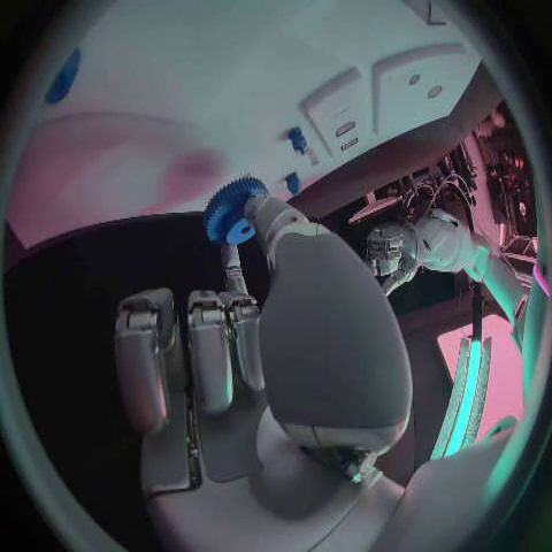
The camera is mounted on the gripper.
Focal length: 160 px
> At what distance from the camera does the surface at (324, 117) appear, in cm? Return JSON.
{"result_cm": 10.5}
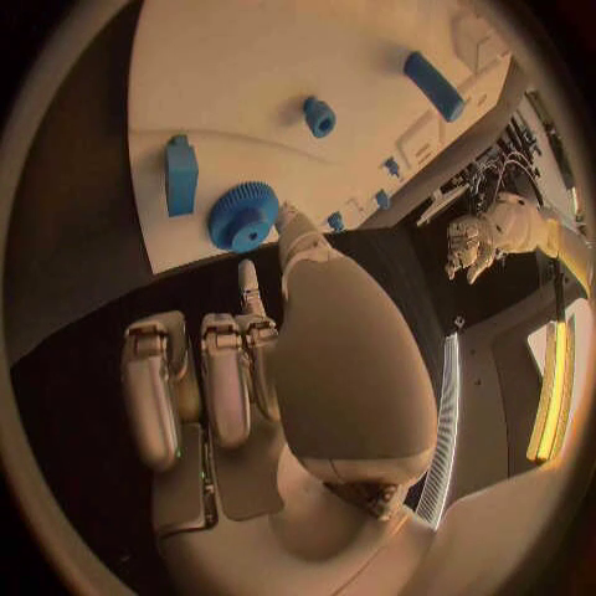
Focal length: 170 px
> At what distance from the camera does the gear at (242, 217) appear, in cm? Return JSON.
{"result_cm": 11.0}
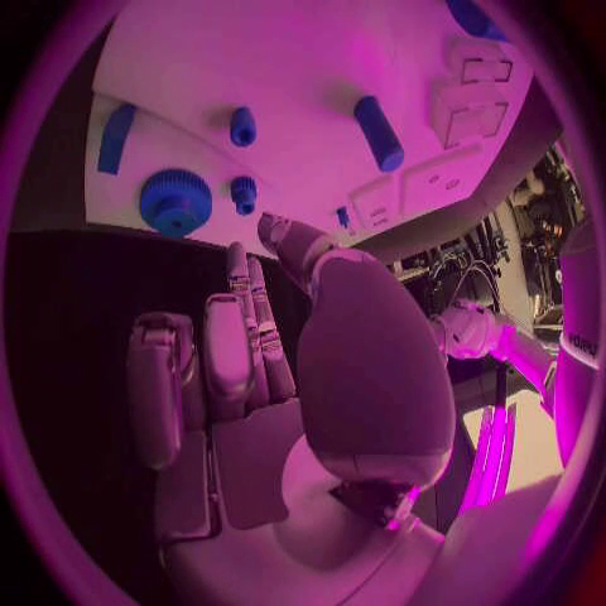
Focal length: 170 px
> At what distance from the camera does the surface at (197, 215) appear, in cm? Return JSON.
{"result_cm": 11.5}
